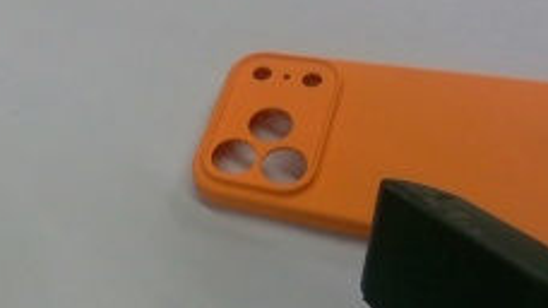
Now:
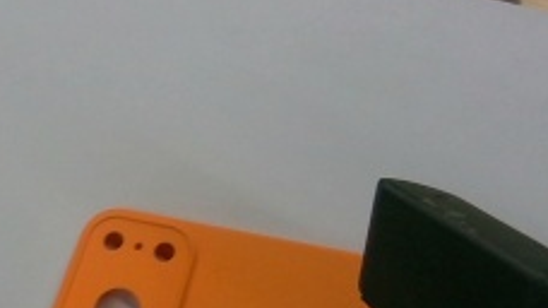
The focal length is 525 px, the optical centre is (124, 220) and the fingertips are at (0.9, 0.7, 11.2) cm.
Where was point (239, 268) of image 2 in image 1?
[385, 91]
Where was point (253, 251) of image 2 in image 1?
[398, 78]
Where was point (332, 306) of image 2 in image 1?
[482, 117]
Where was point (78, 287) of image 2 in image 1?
[231, 108]
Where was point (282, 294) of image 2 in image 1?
[430, 109]
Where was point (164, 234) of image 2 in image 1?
[310, 67]
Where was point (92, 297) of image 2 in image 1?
[246, 115]
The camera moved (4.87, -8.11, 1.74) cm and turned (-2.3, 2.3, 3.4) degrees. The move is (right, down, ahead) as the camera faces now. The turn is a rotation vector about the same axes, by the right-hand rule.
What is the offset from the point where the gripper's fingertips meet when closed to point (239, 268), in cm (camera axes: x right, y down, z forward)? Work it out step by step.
Match in image 1: (385, 91)
Lens distortion: small
Corrected for the turn = (385, 91) rotated by (2.3, -2.3, -3.4) degrees = (353, 56)
Shift in y = 56 − 268 = -212 px
Pixels from centre = 56 − 220 = -164 px
Depth = (focal length × move down − pixels from centre × move ahead) ÷ shift = (525 × (-8.11) − (-164) × 1.74) ÷ (-212) = (-4257.75 − (-285.36)) ÷ (-212) = -3972.39 ÷ (-212) = 18.7 cm
Right of the camera = (x − centre x) × depth ÷ focal length = (239 − 124) × 18.7 ÷ 525 = 4.1 cm
Down from the camera = (y − centre y) × depth ÷ focal length = (268 − 220) × 18.7 ÷ 525 = 1.7 cm
Offset = (right, down, depth) − fingertips = (4.1, 1.7, 18.7) − (0.9, 0.7, 11.2) = (3.2, 1.0, 7.5) cm
Would the fingertips close on that exact spot? no
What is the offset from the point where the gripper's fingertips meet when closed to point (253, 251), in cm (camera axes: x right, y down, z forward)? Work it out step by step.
Match in image 1: (398, 78)
Lens distortion: small
Corrected for the turn = (398, 78) rotated by (2.3, -2.3, -3.4) degrees = (366, 43)
Shift in y = 43 − 251 = -208 px
Pixels from centre = 43 − 220 = -177 px
Depth = (focal length × move down − pixels from centre × move ahead) ÷ shift = (525 × (-8.11) − (-177) × 1.74) ÷ (-208) = (-4257.75 − (-307.98)) ÷ (-208) = -3949.77 ÷ (-208) = 19.0 cm
Right of the camera = (x − centre x) × depth ÷ focal length = (253 − 124) × 19.0 ÷ 525 = 4.7 cm
Down from the camera = (y − centre y) × depth ÷ focal length = (251 − 220) × 19.0 ÷ 525 = 1.1 cm
Offset = (right, down, depth) − fingertips = (4.7, 1.1, 19.0) − (0.9, 0.7, 11.2) = (3.8, 0.4, 7.8) cm
Would the fingertips close on that exact spot? no
